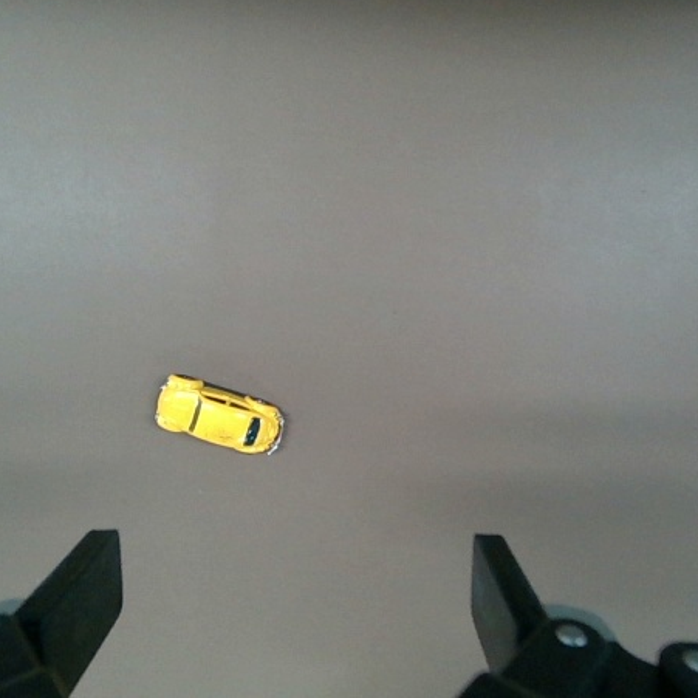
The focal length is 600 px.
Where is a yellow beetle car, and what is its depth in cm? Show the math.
Location: (194, 407)
Edges: (160, 397), (281, 434)
Size in pixels = √((281 - 160)² + (434 - 397)²) = 127 px
Physical size ≈ 10.7 cm
Depth = focal length · physical size / size in pixels = 600 · 10.7 / 127 = 50.6 cm
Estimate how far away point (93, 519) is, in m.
0.543
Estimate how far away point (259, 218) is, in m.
0.520
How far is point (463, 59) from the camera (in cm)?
51.0
